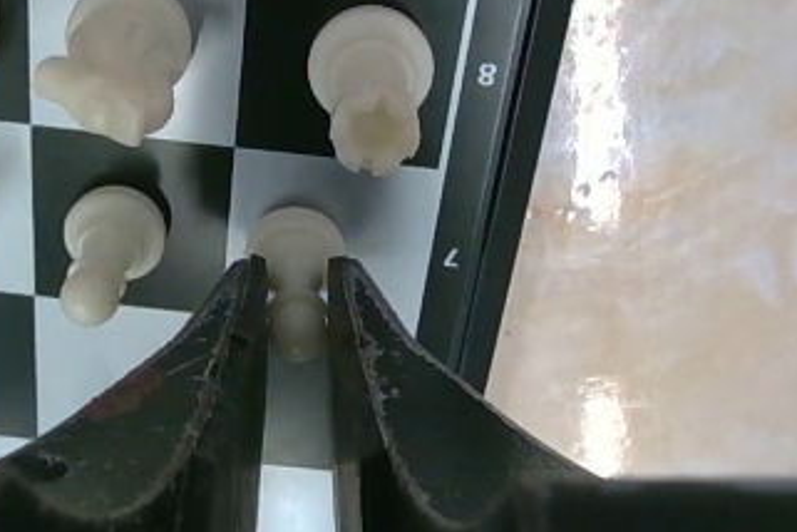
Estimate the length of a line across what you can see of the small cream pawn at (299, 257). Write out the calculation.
True span ≈ 2.0 cm
Opposite edges: (285, 208), (321, 330)
Span in the image = sqrt((321 - 285)^2 + (330 - 208)^2) = 127 px
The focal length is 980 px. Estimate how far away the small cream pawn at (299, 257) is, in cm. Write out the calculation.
Depth = focal length * true span / span in the image = 980 * 2.0 / 127 = 15.4 cm
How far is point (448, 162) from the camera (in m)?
0.150
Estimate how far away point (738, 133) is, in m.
0.163
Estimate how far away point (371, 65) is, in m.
0.130
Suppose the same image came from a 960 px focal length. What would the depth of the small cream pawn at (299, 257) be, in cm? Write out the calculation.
Depth = focal length * true span / span in the image = 960 * 2.0 / 127 = 15.1 cm
